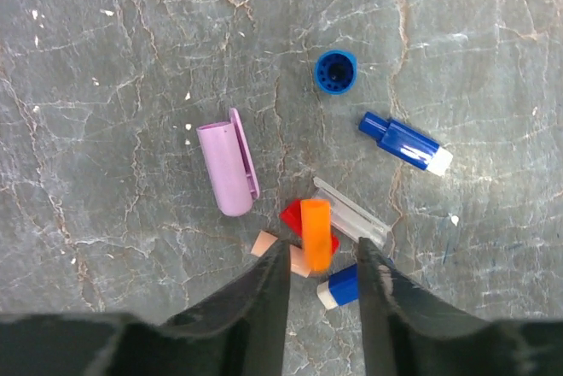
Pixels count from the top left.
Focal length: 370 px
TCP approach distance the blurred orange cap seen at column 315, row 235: 0.006 meters
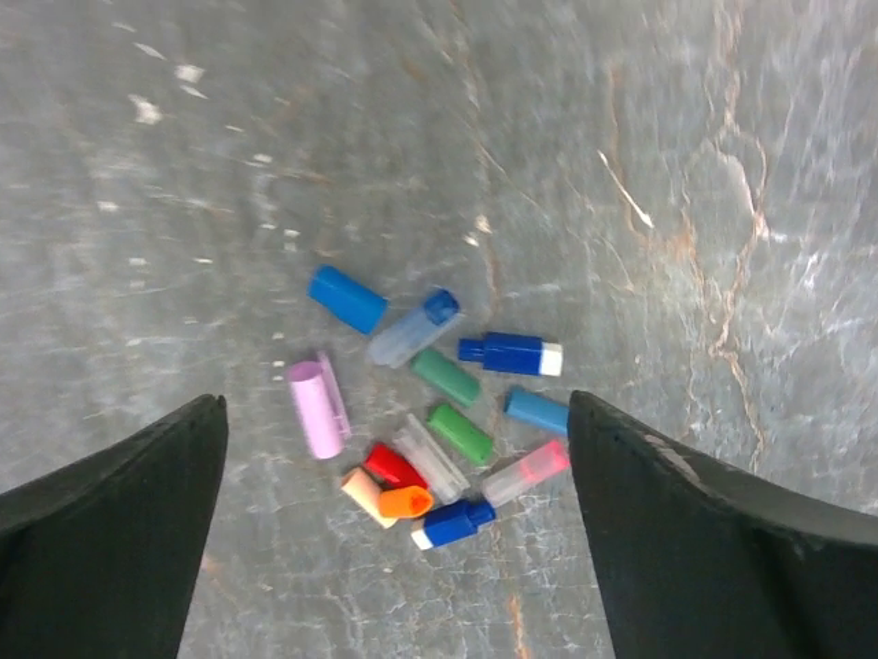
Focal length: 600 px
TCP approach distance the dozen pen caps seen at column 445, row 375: 0.062 meters
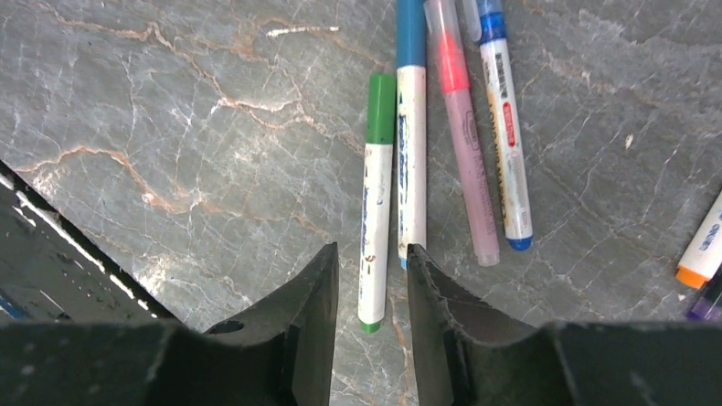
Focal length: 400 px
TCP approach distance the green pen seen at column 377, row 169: 0.045 meters
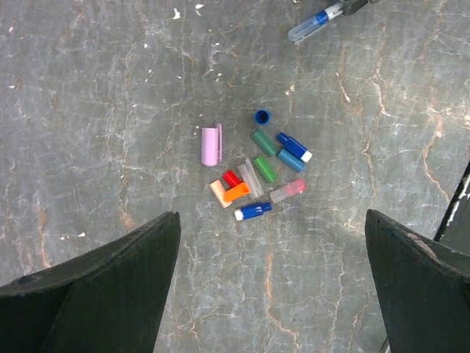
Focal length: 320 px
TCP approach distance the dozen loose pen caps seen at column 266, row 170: 0.142 meters
